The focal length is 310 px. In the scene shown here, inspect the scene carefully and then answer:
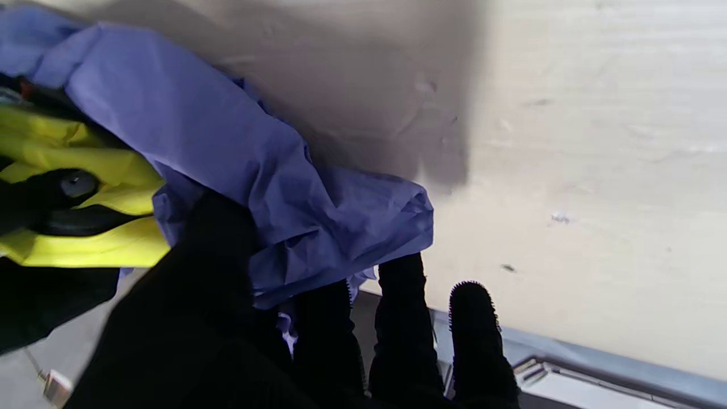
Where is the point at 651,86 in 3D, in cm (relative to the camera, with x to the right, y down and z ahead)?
(8.6, -3.6, 8.7)

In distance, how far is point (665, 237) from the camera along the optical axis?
14.7 cm

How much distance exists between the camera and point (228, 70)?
0.469ft

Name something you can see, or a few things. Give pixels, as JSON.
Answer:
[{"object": "yellow backpack", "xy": [113, 244]}, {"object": "rain cover", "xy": [255, 171]}]

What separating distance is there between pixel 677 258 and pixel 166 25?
27.0 cm

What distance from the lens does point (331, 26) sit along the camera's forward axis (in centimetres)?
10.4

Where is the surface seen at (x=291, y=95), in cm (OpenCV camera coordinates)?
(-2.7, -5.4, 14.4)

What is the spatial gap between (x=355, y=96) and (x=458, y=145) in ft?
0.163

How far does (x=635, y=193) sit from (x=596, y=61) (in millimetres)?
73

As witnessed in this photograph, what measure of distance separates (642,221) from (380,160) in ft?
0.412

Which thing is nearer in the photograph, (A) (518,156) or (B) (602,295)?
(A) (518,156)

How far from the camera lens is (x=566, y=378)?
44.0cm

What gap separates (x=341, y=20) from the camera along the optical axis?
101 mm

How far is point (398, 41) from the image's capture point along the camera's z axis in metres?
0.101

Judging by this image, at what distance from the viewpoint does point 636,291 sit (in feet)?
0.691

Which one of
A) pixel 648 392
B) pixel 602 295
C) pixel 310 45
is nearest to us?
pixel 310 45

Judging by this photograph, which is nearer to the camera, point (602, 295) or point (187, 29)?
point (187, 29)

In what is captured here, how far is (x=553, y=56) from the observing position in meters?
0.089
